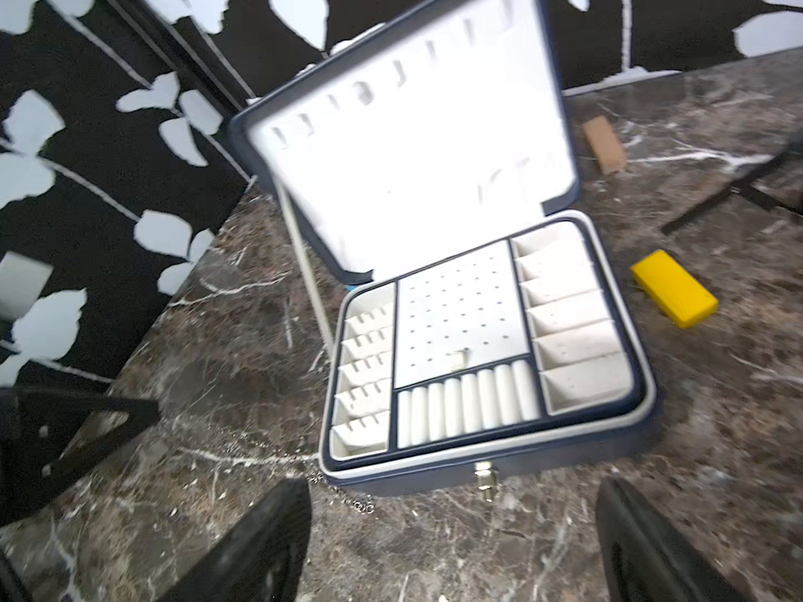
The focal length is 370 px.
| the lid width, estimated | 23.0 centimetres. |
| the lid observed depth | 28.3 centimetres. |
